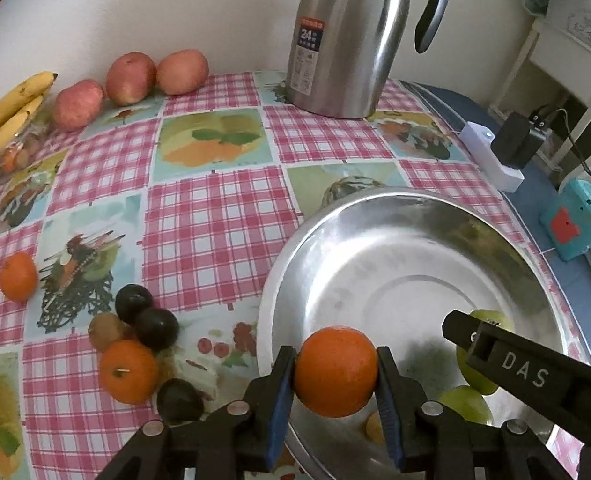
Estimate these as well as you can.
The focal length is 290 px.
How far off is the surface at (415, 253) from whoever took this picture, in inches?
It's roughly 8.3 in from the lens.
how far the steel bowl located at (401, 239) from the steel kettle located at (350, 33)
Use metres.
It's about 0.223 m.
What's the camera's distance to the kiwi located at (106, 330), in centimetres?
I'd say 13.5 cm.
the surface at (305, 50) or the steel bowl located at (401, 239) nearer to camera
The steel bowl located at (401, 239) is closer.
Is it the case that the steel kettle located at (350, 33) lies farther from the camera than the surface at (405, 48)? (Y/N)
N.
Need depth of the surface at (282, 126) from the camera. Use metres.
About 0.294 m.
